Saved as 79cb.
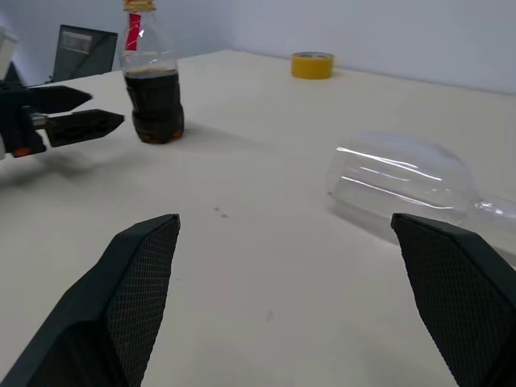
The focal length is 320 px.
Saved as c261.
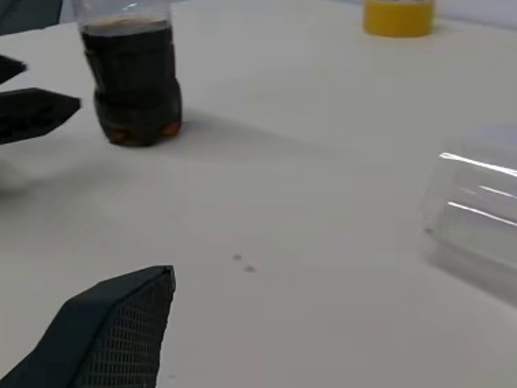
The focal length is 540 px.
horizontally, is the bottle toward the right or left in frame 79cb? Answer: left
